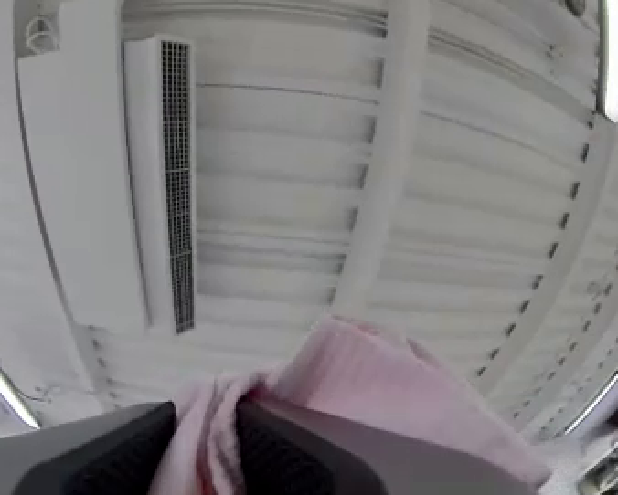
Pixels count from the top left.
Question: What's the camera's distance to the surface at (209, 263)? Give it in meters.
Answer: 1.568 m from the camera.

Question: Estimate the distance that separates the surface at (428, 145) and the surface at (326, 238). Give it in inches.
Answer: About 29.7 in, straight-line.

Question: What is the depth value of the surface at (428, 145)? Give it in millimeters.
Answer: The surface at (428, 145) sits about 1498 mm away.

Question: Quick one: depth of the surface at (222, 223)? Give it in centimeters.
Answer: The camera is 147.4 cm from the surface at (222, 223).

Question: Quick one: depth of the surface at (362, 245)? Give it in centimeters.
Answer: I'd estimate 156.3 cm.

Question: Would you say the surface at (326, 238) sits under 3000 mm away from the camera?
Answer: Yep

